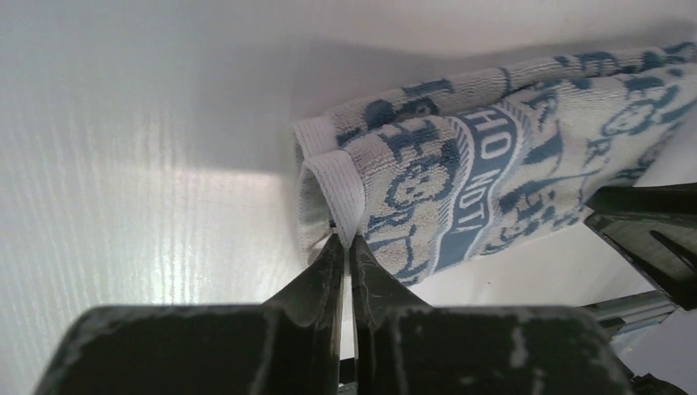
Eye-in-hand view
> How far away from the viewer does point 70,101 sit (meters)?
0.111 meters
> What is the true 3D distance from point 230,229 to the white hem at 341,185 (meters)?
0.064 meters
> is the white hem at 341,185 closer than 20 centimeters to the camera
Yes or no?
yes
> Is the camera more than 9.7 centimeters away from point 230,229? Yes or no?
yes
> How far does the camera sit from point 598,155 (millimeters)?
212 millimeters
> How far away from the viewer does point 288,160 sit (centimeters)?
15.4 centimeters
